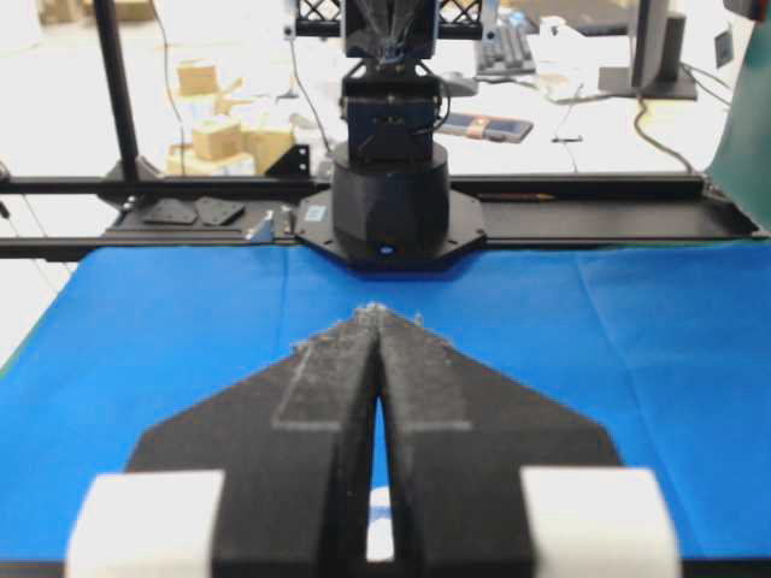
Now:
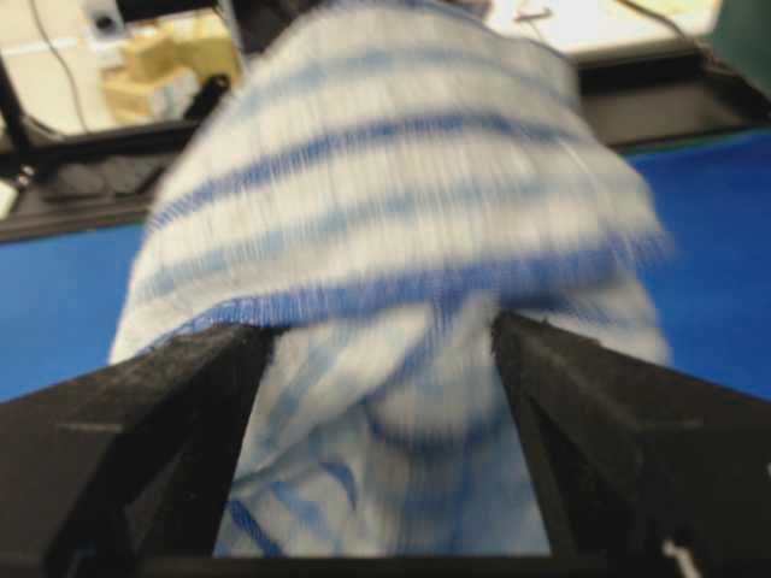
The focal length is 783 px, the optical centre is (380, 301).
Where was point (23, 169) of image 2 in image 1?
[129, 198]
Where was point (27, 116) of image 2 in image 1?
[139, 155]
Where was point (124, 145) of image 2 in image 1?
[215, 189]
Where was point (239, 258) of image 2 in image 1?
moved
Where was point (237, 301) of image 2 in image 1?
moved
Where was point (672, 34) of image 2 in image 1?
[683, 167]
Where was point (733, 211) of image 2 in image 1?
[709, 299]
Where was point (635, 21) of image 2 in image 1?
[653, 153]
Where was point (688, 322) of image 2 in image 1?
[660, 371]
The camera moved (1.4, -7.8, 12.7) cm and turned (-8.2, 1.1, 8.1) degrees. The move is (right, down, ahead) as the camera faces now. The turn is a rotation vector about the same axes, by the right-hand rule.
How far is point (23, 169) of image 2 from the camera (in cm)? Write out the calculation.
Same point in image 1: (129, 198)
Lens distortion: small
Corrected for the turn = (129, 198) rotated by (8.2, -1.1, -8.1) degrees = (85, 120)
Disparity in x = 85 - 23 = 62 px
Pixels from centre = 85 - 380 = -295 px
Depth = (focal length * move right - pixels from centre * move ahead) / disparity = (783 * 1.4 - (-295) * 12.7) / 62 = (1096.2 - (-3746.5)) / 62 = 4842.7 / 62 = 78.1 cm
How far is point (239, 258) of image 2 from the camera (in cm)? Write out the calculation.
Same point in image 1: it moved, so can't triangulate
Depth by eye ≈ 13.7 cm
